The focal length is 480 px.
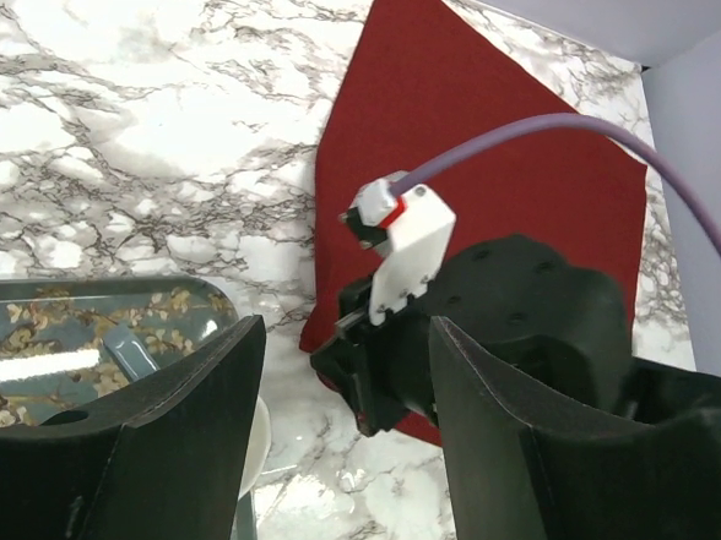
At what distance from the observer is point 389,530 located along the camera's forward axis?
438 millimetres

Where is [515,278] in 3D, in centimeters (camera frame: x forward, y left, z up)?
(18.7, -6.1, -0.3)

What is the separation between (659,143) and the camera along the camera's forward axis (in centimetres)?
80.4

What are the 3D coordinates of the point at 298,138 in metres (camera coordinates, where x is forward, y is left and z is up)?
(0.464, 0.060, 0.127)

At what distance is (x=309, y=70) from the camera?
48.4cm

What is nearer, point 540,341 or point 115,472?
point 115,472

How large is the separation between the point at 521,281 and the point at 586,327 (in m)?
0.031

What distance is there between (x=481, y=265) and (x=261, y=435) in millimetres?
171

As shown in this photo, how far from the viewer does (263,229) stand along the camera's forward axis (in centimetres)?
43.1

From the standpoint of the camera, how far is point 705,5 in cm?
67.4

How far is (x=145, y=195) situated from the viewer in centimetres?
39.0

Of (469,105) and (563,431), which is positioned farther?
(469,105)

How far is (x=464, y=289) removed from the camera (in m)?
0.194

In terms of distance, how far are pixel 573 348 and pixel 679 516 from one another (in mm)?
133

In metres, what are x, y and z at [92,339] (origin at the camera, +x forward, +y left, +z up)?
(0.350, 0.196, -0.051)

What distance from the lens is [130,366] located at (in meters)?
0.270

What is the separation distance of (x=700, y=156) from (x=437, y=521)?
0.693 m

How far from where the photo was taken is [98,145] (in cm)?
37.9

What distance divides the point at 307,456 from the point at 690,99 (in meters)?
0.809

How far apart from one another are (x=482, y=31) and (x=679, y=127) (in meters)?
0.407

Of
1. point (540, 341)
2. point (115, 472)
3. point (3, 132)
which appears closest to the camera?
point (115, 472)

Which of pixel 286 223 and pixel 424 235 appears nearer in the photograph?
pixel 424 235

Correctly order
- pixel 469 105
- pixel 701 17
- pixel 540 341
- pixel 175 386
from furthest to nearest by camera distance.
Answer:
1. pixel 701 17
2. pixel 469 105
3. pixel 540 341
4. pixel 175 386
